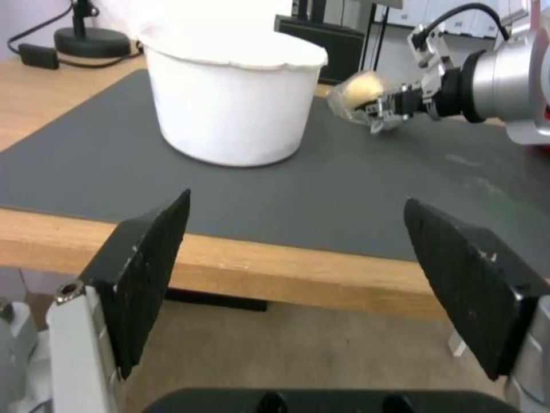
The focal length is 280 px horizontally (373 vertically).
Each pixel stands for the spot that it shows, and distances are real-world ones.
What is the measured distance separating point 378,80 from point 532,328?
0.439 m

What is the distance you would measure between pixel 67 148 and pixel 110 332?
0.999 ft

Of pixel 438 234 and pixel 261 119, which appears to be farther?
pixel 261 119

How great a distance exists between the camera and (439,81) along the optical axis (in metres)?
0.361

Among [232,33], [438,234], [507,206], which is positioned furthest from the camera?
[232,33]

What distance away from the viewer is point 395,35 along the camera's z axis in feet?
9.189

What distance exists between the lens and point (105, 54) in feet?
1.935

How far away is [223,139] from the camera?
0.303m

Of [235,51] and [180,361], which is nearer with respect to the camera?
[235,51]

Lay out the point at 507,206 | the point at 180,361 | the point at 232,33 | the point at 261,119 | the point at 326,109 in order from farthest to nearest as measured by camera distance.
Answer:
the point at 180,361, the point at 326,109, the point at 232,33, the point at 507,206, the point at 261,119

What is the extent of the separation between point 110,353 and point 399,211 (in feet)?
0.962

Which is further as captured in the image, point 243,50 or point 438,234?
point 243,50

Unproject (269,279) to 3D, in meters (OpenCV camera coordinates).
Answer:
(-0.004, 0.043, 0.224)

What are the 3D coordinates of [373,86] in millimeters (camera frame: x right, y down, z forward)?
(161, -148, 450)

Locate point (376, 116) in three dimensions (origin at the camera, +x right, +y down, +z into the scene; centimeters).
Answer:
(16.6, -11.2, 44.9)

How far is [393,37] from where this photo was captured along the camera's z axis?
2806 mm

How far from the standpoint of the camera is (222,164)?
324mm

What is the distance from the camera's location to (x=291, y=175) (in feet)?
1.083

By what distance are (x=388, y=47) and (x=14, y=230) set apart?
126.53 inches

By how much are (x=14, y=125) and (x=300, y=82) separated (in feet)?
1.129

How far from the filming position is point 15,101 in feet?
1.245

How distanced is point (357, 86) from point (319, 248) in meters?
0.295

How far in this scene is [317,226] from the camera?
10.53 inches
